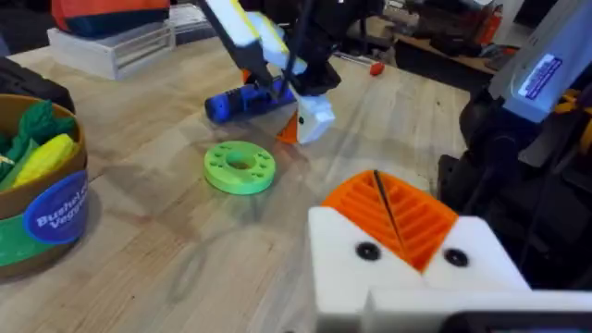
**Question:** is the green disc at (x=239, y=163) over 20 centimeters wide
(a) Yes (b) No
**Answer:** b

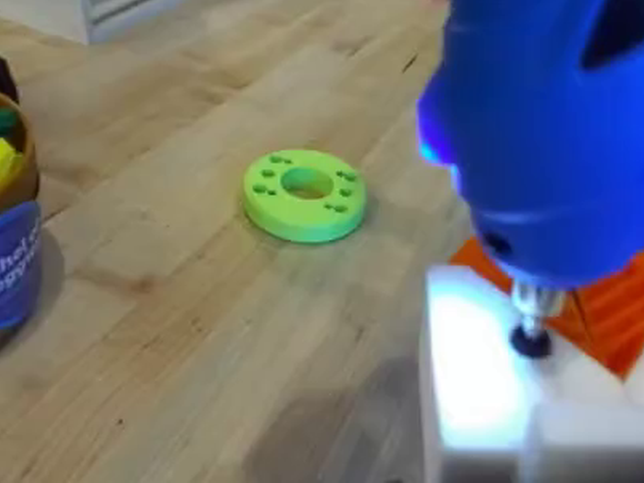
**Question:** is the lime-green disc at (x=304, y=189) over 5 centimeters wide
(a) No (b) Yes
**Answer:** b

